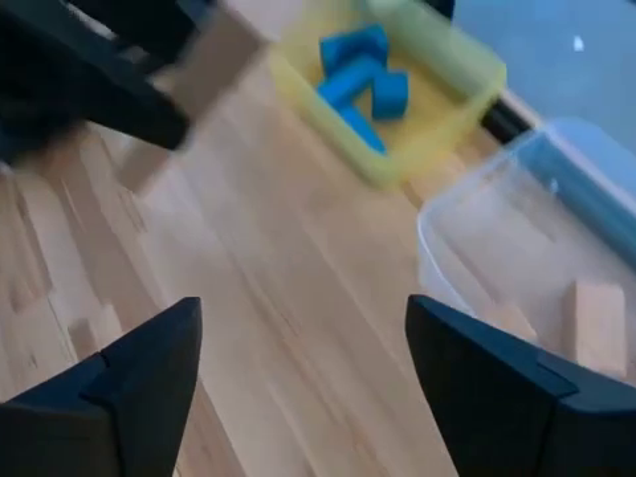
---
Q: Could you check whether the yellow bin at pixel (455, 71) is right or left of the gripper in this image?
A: right
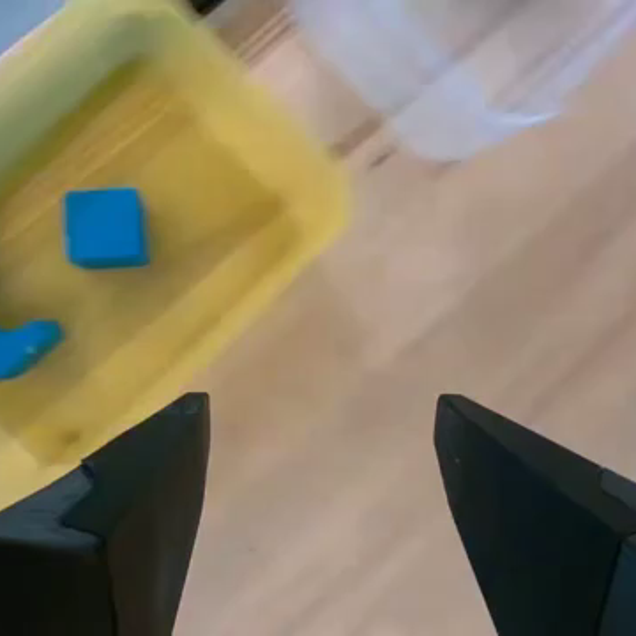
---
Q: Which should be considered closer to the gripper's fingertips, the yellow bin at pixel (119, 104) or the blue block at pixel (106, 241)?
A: blue block
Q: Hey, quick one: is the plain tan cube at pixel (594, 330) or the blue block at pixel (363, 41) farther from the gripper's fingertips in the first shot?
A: blue block
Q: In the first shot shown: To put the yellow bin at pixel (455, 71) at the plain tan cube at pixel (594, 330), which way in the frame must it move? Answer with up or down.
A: down
